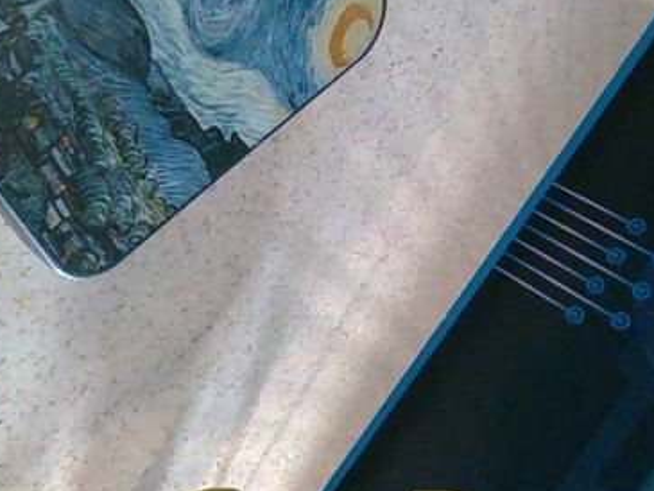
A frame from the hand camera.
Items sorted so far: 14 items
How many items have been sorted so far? 14 items
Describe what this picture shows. A rounded-corner item printed with a swirling Starry Night-style painting and a black, blue-edged flat item with circuit-like lines lie on a pale speckled surface.
Of the night-sky tin seen at (103, 18) and point (346, 294), which lies nearer to the camera? Tell me briefly. The night-sky tin seen at (103, 18) is closest.
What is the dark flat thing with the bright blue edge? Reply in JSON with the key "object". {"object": "mat"}
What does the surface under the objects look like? Pale, speckled tabletop or counter
